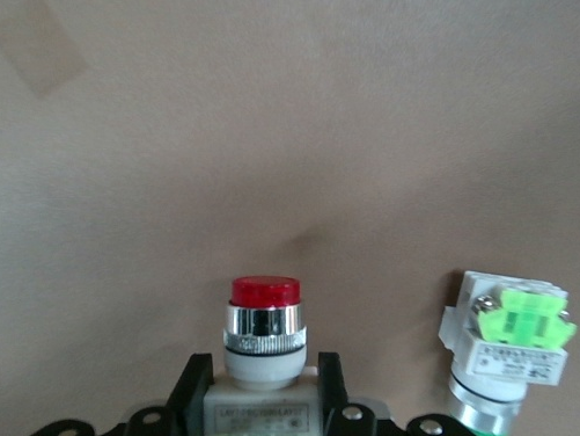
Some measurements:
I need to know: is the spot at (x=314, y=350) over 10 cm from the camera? Yes
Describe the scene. A black gripper at the bottom of the view holds a push button with a red cap and a silver collar. To the right, another switch with a bright green part on its pale body lies on a plain tan surface. A lighter square patch shows on the surface at the top left.
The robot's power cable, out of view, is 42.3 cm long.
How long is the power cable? The power cable is 42.3 cm long.
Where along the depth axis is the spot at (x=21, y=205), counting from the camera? Approx. 17.2 cm
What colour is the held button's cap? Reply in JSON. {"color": "red"}
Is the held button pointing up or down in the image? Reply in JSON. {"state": "pointing up"}
